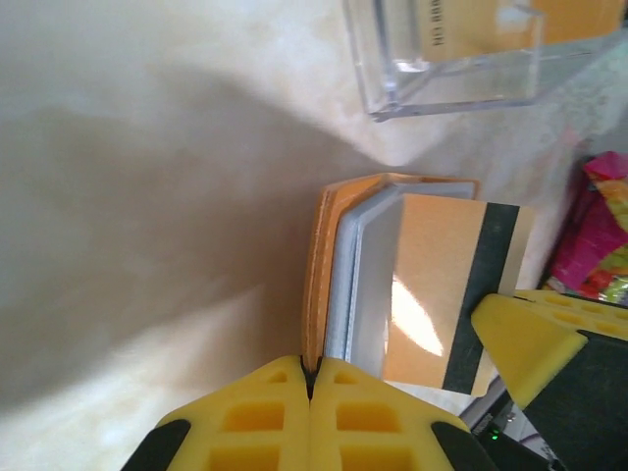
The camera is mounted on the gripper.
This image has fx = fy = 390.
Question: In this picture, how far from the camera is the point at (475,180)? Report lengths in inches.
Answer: Roughly 8.3 in from the viewpoint.

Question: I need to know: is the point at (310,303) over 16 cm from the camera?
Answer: No.

